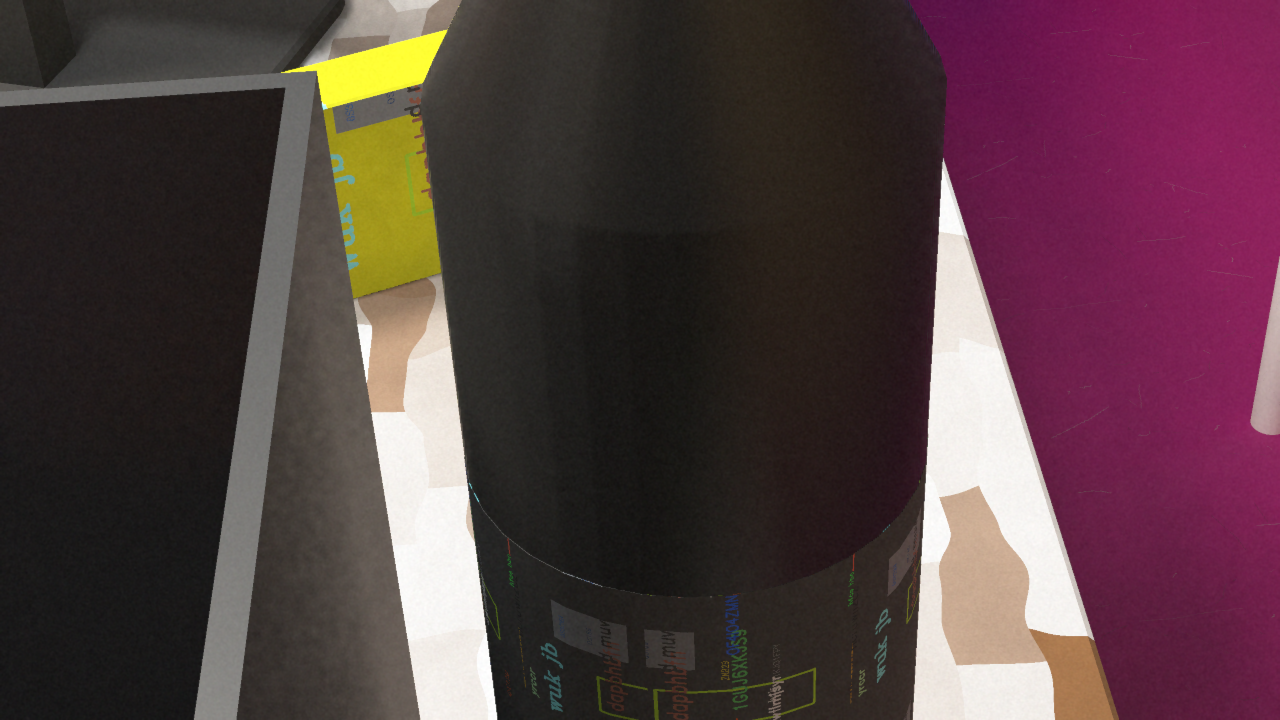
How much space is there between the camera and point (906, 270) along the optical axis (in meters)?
0.346

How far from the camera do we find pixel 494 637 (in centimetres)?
41.2

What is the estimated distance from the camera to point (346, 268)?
0.408 meters

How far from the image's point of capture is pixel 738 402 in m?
0.341

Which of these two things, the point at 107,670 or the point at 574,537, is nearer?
the point at 574,537

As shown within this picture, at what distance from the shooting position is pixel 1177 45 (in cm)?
206.8

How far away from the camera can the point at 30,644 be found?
1.518ft

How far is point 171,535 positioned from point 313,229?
0.109m

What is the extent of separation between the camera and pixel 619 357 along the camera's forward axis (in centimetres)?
33.6

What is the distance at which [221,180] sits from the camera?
391 mm

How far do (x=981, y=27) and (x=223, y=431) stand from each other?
1.772 m

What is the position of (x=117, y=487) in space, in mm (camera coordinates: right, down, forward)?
(-108, 26, 436)

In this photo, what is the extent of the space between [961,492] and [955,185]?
51.54 inches

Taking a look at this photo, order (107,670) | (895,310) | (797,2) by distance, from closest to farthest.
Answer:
(797,2), (895,310), (107,670)

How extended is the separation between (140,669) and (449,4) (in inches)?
17.45

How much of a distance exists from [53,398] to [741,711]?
151mm

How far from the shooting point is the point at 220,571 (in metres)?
0.282

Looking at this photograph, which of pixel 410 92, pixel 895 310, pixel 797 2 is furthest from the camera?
pixel 410 92

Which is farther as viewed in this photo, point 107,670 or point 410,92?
point 410,92

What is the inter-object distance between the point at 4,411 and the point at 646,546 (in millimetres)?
144

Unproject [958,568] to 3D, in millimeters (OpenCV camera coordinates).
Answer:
(89, 58, 590)

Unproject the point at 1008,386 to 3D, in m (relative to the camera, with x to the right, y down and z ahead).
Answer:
(0.114, 0.008, 0.651)
